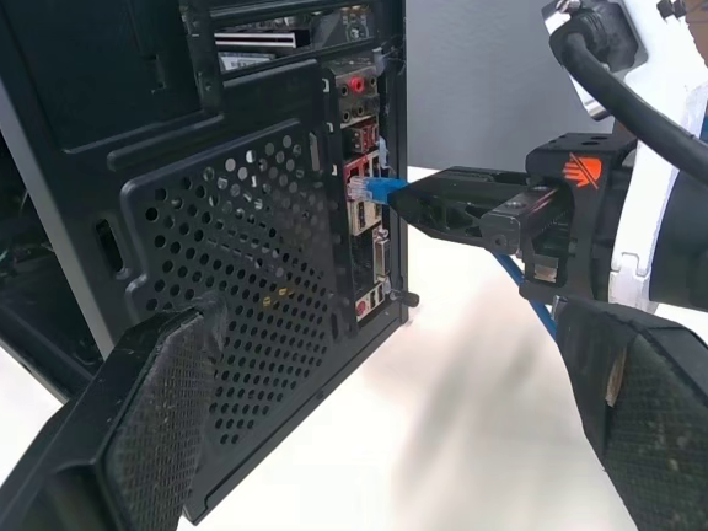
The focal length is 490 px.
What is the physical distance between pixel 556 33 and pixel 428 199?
0.097 metres

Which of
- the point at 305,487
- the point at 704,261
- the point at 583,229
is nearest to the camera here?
the point at 704,261

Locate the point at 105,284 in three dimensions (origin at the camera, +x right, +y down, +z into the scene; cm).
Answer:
(-8.5, 0.7, 16.4)

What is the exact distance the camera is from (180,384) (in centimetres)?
7.6

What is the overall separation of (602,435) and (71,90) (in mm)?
160

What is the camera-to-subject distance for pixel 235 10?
0.579ft

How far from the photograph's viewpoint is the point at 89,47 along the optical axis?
0.141m

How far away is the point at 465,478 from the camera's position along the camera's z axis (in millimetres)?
240

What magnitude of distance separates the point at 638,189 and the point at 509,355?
0.623 feet

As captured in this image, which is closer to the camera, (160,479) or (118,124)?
(160,479)

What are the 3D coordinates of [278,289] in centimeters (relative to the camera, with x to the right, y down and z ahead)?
(-3.6, 1.2, 23.1)

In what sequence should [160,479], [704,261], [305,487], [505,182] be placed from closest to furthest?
[160,479] → [704,261] → [505,182] → [305,487]

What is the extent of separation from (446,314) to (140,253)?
237 mm

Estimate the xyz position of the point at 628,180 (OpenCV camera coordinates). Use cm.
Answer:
(8.7, -2.7, 15.3)

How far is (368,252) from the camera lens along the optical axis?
289 millimetres

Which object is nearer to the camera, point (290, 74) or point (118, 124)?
point (118, 124)

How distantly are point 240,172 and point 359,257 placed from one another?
0.348ft

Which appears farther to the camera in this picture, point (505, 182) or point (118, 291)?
point (505, 182)

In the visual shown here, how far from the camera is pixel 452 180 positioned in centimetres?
21.2

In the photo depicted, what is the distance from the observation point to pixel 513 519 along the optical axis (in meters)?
0.219

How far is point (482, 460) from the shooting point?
24.8 cm

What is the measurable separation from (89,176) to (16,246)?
35.5 cm

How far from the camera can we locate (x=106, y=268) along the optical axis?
0.163 meters
